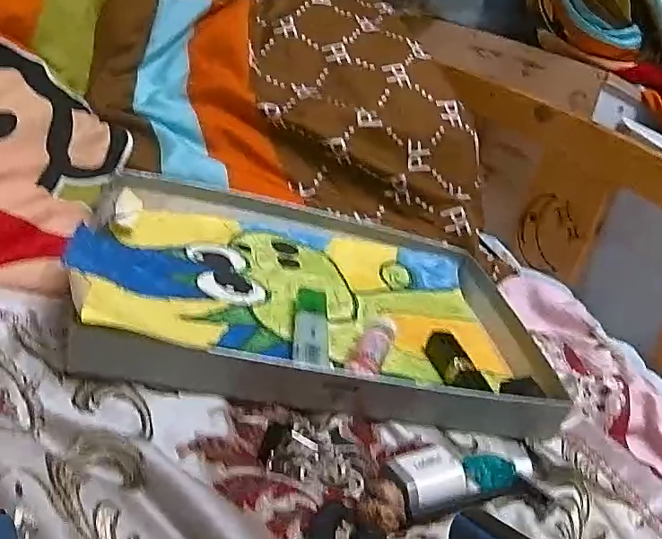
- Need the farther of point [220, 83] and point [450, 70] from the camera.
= point [450, 70]
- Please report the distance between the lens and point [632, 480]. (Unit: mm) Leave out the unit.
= 440
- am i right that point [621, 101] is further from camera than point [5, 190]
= yes
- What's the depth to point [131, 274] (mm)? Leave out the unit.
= 479
